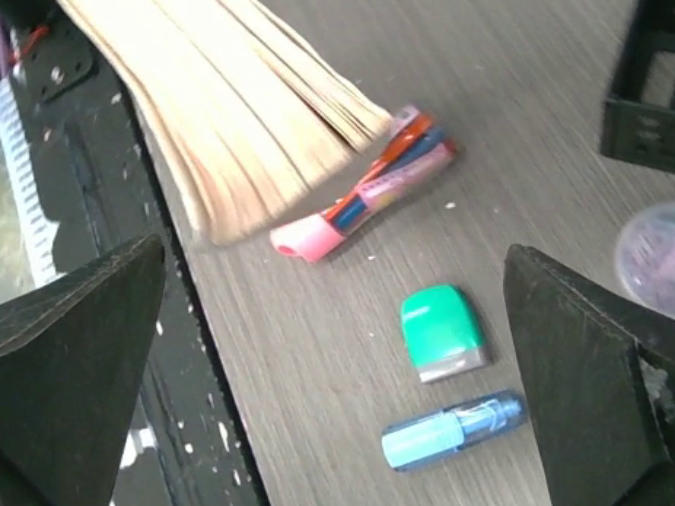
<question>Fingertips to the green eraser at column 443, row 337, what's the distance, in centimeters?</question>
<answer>24.0</answer>
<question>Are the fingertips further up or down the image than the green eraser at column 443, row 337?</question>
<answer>up</answer>
